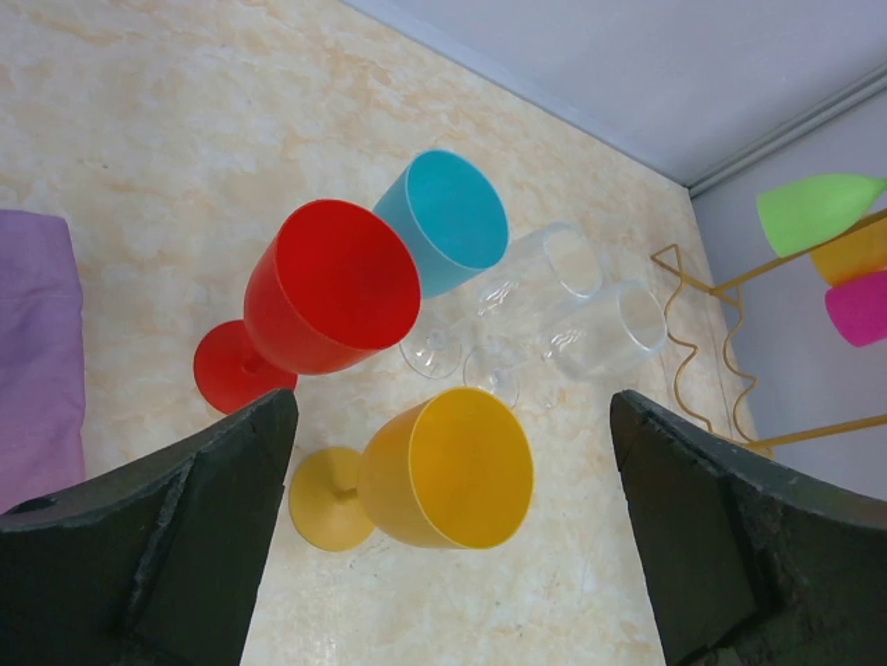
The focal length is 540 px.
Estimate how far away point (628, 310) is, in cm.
40.8
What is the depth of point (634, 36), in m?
0.715
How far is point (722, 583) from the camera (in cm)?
8.7
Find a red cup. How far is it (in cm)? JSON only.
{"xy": [334, 294], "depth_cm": 32.9}
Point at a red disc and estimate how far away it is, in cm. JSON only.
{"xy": [232, 375], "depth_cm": 38.1}
